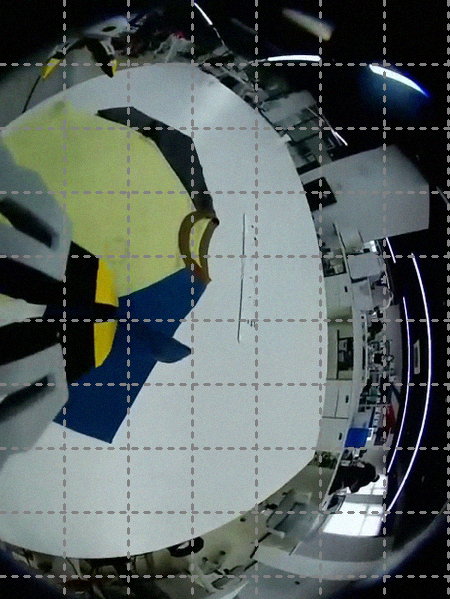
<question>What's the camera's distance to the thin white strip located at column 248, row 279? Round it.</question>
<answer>39 centimetres</answer>
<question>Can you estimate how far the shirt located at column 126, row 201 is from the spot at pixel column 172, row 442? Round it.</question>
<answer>34 centimetres</answer>
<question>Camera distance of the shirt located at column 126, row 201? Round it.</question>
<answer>23 centimetres</answer>
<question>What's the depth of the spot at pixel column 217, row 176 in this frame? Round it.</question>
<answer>39 centimetres</answer>
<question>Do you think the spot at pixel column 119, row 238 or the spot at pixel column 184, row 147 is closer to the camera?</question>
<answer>The spot at pixel column 119, row 238</answer>
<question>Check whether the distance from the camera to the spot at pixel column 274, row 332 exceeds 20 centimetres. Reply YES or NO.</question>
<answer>YES</answer>
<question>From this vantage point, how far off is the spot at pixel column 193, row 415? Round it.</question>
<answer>26 centimetres</answer>
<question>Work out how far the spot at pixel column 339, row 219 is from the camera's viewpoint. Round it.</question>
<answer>198 centimetres</answer>
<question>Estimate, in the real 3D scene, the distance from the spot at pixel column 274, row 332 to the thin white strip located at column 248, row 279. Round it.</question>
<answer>14 centimetres</answer>
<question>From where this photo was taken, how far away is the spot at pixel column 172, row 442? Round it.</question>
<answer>23 centimetres</answer>
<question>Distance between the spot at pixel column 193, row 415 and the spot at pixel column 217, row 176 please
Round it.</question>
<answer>48 centimetres</answer>
